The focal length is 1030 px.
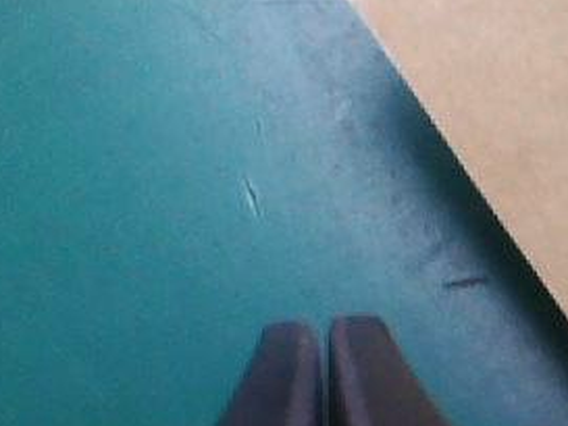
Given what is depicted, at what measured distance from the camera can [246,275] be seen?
0.23 meters

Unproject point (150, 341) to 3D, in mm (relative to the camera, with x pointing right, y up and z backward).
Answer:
(-29, -28, -231)

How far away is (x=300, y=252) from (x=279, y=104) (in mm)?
34

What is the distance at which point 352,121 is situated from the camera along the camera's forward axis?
9.07 inches

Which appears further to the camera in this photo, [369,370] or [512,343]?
[512,343]

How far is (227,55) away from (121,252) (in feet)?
0.17

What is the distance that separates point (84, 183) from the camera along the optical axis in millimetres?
237

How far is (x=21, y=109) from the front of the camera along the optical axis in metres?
0.24

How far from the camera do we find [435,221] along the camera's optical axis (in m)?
0.23

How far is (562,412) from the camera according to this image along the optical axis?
21.9 centimetres

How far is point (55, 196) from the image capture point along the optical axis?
0.24m

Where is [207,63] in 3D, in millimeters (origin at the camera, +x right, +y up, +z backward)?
(-18, 35, -236)

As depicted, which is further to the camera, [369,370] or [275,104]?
[275,104]

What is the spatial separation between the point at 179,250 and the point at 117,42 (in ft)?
0.17

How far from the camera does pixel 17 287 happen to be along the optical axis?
0.24 metres

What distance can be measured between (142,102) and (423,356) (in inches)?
3.35

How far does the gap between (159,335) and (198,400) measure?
16 mm

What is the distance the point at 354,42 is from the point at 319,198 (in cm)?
3.7

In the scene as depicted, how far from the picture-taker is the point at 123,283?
0.766 feet

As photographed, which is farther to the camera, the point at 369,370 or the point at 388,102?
the point at 388,102

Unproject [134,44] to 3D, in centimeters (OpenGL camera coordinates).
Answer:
(-3.5, 3.9, -23.9)
